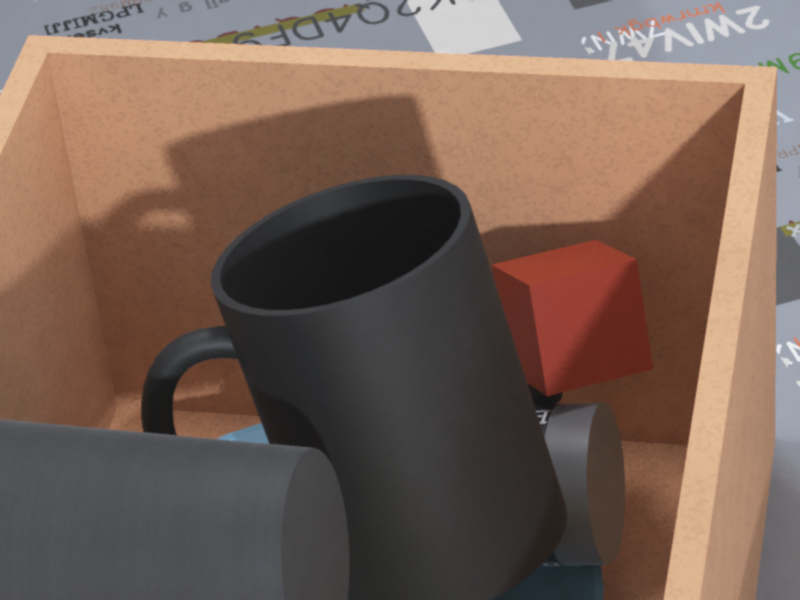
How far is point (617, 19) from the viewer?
4.187 feet

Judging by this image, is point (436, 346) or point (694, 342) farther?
point (694, 342)

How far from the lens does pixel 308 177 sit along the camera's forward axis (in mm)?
1011

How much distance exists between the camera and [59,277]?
40.31 inches

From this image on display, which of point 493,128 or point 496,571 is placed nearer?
point 496,571

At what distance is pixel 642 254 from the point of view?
39.62 inches

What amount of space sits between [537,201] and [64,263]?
6.75 inches

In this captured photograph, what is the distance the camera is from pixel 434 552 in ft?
2.866

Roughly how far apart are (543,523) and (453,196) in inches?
4.17

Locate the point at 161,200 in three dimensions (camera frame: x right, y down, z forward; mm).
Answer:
(-85, -36, 1031)

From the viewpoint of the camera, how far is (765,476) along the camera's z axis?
3.350ft

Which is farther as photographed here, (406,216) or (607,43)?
(607,43)

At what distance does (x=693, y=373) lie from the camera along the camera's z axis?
1038mm

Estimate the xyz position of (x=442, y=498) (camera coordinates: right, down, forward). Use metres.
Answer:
(0.013, 0.060, 0.866)

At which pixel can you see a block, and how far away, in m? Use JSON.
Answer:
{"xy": [575, 316], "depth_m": 0.952}

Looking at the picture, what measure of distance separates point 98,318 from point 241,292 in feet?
0.633

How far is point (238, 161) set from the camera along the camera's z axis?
1012mm

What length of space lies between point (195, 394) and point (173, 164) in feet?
0.366
